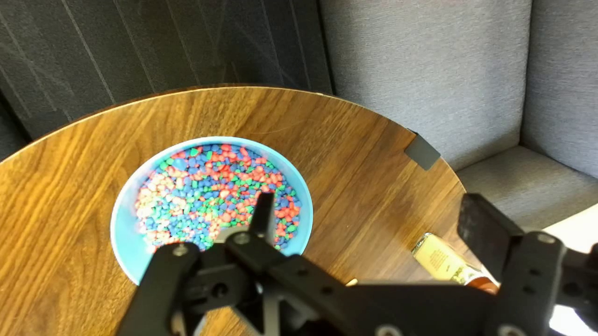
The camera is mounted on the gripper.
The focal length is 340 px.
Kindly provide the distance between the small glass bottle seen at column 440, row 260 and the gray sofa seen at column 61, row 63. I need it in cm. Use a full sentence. The gray sofa seen at column 61, row 63 lies at a distance from the small glass bottle seen at column 440, row 260 of about 125.8cm.
